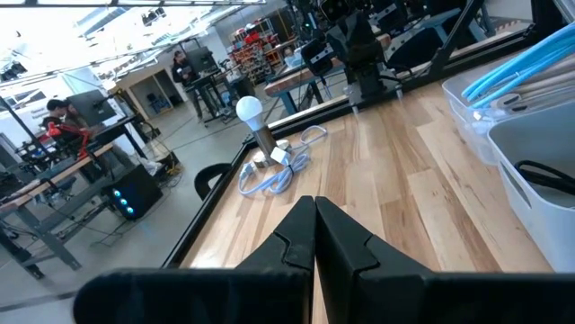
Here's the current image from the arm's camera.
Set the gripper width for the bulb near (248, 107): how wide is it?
Maybe 5.5 cm.

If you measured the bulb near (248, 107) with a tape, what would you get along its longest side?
About 7.7 cm, I think.

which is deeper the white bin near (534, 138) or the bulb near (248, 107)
Probably the bulb.

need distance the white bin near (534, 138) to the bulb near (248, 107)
Just about 50.5 cm.

